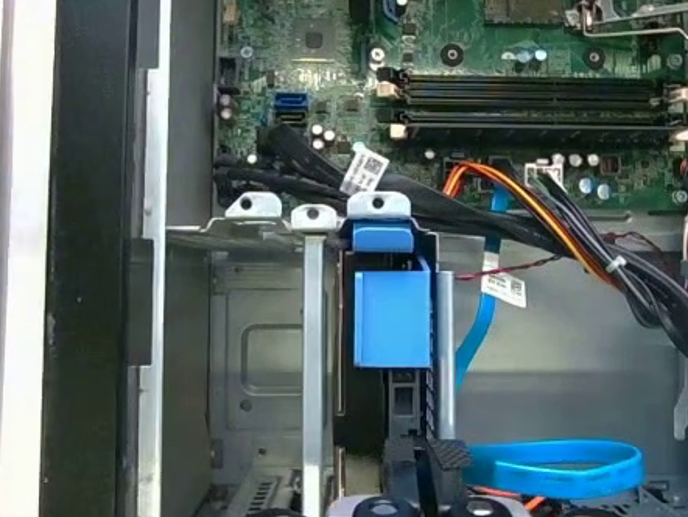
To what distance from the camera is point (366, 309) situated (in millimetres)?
169

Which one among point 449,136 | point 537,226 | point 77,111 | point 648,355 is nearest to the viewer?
point 77,111

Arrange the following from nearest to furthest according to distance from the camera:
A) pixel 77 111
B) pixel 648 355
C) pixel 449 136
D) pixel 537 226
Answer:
pixel 77 111 → pixel 537 226 → pixel 449 136 → pixel 648 355

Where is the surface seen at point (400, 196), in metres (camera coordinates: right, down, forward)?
(0.016, -0.017, 0.169)

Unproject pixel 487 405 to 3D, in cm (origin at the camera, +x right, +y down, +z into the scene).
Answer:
(7.6, 7.7, 32.4)

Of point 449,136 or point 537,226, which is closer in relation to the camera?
point 537,226

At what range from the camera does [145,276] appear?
0.16 meters

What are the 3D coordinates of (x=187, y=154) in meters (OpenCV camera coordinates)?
(-0.061, -0.041, 0.246)

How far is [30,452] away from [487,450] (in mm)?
254

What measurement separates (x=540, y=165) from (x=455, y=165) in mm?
43

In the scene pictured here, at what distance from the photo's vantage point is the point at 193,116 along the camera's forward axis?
25.6 centimetres

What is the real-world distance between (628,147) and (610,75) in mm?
40

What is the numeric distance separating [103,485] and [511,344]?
0.23 metres

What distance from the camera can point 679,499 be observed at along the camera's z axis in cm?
30.8

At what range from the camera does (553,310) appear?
0.33 meters

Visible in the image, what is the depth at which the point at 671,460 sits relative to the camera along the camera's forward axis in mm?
318

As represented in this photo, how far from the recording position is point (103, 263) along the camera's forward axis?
0.505ft

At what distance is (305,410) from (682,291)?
167mm

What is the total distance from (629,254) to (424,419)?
13.8 centimetres

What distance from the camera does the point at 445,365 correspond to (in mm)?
177

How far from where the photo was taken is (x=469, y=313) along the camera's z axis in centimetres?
31.2

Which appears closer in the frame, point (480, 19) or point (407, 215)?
point (407, 215)

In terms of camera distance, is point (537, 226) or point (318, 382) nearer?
point (318, 382)
